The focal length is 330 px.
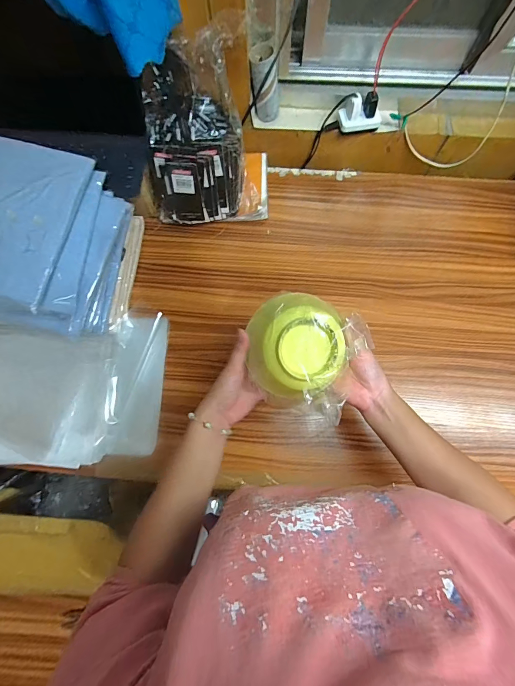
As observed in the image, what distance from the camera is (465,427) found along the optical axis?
539mm

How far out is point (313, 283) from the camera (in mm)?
599

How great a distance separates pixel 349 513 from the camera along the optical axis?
282 mm

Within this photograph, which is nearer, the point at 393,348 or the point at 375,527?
the point at 375,527

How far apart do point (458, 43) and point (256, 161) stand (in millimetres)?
366

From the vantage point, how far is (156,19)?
0.357 meters

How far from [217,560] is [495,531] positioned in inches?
8.27

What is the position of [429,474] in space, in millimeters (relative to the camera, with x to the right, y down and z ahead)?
(198, 150, 379)

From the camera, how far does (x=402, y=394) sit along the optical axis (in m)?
0.561

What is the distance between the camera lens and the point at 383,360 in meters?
0.571

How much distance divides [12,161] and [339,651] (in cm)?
57.8

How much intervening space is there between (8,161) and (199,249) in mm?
307

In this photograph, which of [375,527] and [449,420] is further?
[449,420]

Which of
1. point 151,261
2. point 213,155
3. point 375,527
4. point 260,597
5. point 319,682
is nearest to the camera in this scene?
point 319,682

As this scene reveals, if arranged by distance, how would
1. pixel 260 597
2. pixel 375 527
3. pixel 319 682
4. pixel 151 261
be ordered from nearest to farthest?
pixel 319 682 < pixel 260 597 < pixel 375 527 < pixel 151 261

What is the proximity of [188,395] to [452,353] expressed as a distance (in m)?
0.455

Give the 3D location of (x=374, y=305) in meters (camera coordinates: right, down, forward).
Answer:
(0.205, -0.065, 0.580)

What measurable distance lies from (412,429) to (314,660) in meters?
0.286

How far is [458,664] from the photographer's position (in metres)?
0.164

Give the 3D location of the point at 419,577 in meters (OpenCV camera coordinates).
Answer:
(0.105, 0.153, 0.215)

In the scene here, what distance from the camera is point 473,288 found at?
0.587 m

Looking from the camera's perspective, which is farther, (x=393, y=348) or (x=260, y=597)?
(x=393, y=348)

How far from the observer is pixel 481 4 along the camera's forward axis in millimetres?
503
